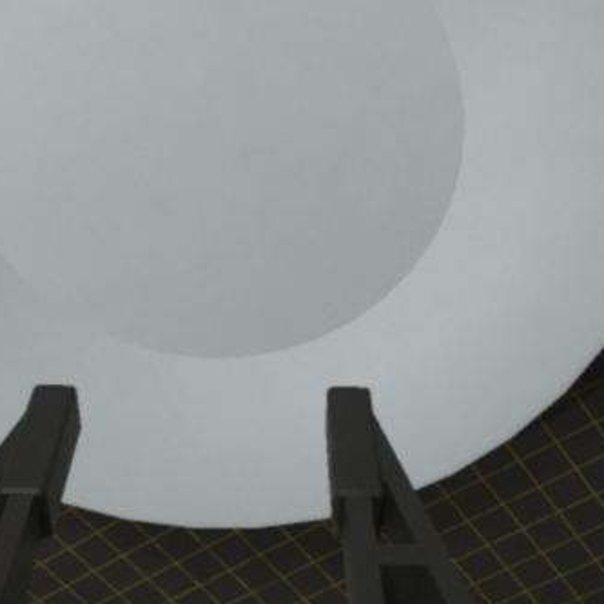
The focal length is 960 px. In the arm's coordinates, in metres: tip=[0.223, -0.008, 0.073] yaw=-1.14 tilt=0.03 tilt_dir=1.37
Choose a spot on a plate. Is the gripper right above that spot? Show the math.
Plate: pixel (214, 106)
Where the gripper would land: (247, 111)
Offset right in the picture ≈ -0.009 m
Offset up in the picture ≈ 0.001 m
Picture right, in the arm's axes = (cos(yaw), sin(yaw)) = (cos(-1.14), sin(-1.14)) = (0.418, -0.909)
Picture up, in the arm's axes = (-sin(yaw), cos(yaw)) = (0.909, 0.418)
Move = offset right * picture right + offset up * picture up = -0.009 * (0.418, -0.909) + 0.001 * (0.909, 0.418) = (-0.003, 0.009) m
Target = tip + move = (0.223, -0.008) + (-0.003, 0.009) = (0.220, 0.001) m
Length of the move = sqrt((-0.003)^2 + 0.009^2) = 0.009 m
Lined up (within 0.02 m)? 0.009 < 0.02, so yes
